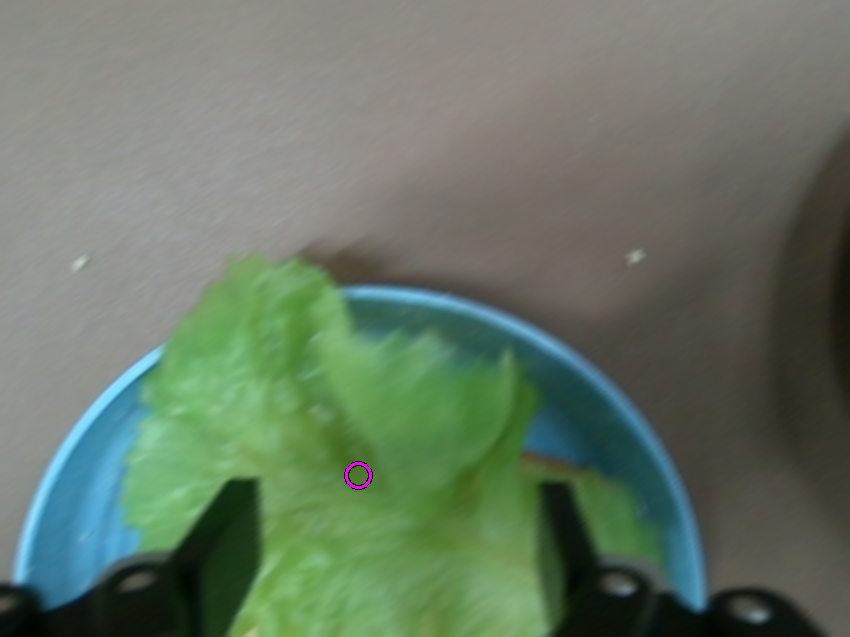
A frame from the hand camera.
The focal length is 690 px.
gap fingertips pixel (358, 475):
16 mm
